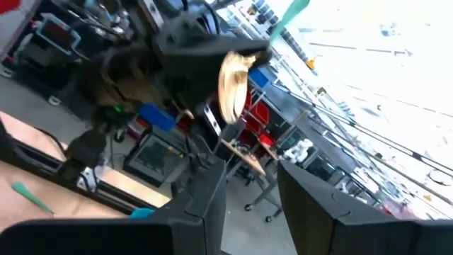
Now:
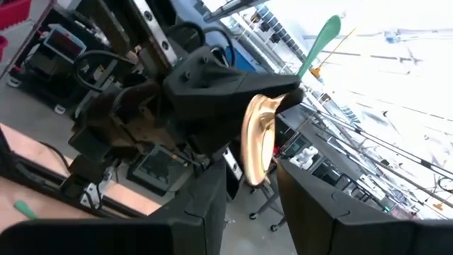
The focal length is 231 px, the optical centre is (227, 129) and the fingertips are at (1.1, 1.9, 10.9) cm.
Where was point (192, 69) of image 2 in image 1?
[178, 32]
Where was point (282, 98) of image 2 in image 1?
[254, 58]
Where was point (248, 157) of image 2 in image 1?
[225, 104]
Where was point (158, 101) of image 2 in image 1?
[147, 61]
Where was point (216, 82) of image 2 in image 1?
[199, 44]
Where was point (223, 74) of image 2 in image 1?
[204, 38]
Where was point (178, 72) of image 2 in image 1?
[165, 35]
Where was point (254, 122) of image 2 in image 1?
[229, 75]
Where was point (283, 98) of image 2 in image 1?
[256, 59]
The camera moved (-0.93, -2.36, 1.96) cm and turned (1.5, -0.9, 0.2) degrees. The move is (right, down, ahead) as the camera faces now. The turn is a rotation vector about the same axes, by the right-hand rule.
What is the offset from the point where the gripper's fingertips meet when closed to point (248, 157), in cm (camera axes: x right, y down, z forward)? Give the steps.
Match in image 1: (225, 104)
Lens distortion: small
With the camera's turn undone = (225, 104) rotated by (-1.5, 0.9, -0.2) degrees = (229, 110)
Parallax in y = 110 - 157 = -47 px
Pixels from centre = 110 - 129 = -19 px
Depth = (focal length * move down - pixels from centre * move ahead) / parallax = (231 * (-2.36) - (-19) * 1.96) / (-47) = (-545.16 - (-37.24)) / (-47) = -507.92 / (-47) = 10.8 cm
Right of the camera = (x - centre x) * depth / focal length = (248 - 227) * 10.8 / 231 = 1.0 cm
Down from the camera = (y - centre y) * depth / focal length = (157 - 129) * 10.8 / 231 = 1.3 cm
Offset = (right, down, depth) - fingertips = (1.0, 1.3, 10.8) - (1.1, 1.9, 10.9) = (-0.1, -0.6, -0.1) cm
If I closed now, would that point be between the fingertips? yes
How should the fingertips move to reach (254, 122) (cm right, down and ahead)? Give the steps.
Match in image 1: (229, 75)
Lens distortion: small
With the camera's turn undone = (229, 75) rotated by (-1.5, 0.9, -0.2) degrees = (232, 81)
Parallax in y = 81 - 122 = -41 px
Pixels from centre = 81 - 129 = -48 px
Depth = (focal length * move down - pixels from centre * move ahead) / parallax = (231 * (-2.36) - (-48) * 1.96) / (-41) = (-545.16 - (-94.08)) / (-41) = -451.08 / (-41) = 11.0 cm
Right of the camera = (x - centre x) * depth / focal length = (254 - 227) * 11.0 / 231 = 1.3 cm
Down from the camera = (y - centre y) * depth / focal length = (122 - 129) * 11.0 / 231 = -0.3 cm
Offset = (right, down, depth) - fingertips = (1.3, -0.3, 11.0) - (1.1, 1.9, 10.9) = (0.2, -2.2, 0.1) cm
If I closed now, would that point be between the fingertips? no
